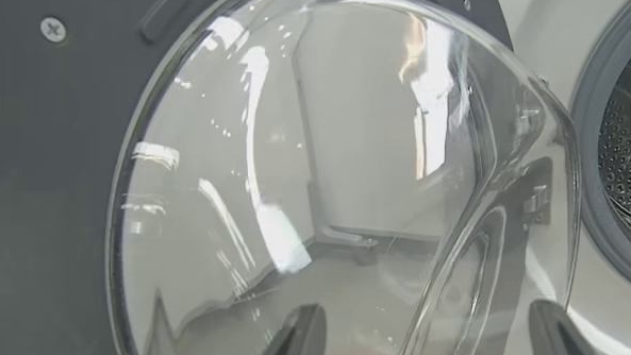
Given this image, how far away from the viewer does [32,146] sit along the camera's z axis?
17.6 centimetres

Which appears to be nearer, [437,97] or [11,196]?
[11,196]

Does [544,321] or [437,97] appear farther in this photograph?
[437,97]

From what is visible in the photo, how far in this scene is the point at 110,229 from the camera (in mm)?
191

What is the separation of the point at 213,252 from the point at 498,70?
0.567ft

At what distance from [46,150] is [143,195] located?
0.031 m

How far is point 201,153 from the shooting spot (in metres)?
0.201

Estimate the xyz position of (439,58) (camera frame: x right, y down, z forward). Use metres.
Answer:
(0.060, -0.056, 0.254)

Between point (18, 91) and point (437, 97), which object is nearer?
point (18, 91)

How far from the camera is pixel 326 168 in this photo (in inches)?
8.60

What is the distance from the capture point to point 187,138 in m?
0.201

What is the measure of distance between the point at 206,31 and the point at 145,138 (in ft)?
0.157

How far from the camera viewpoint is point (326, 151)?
220 mm

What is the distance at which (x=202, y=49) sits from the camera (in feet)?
0.691

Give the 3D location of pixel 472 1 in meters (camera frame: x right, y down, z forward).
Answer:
(0.106, -0.118, 0.356)

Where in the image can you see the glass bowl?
(334, 226)

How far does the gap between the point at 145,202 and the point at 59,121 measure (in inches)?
1.39

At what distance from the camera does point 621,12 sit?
0.402 meters
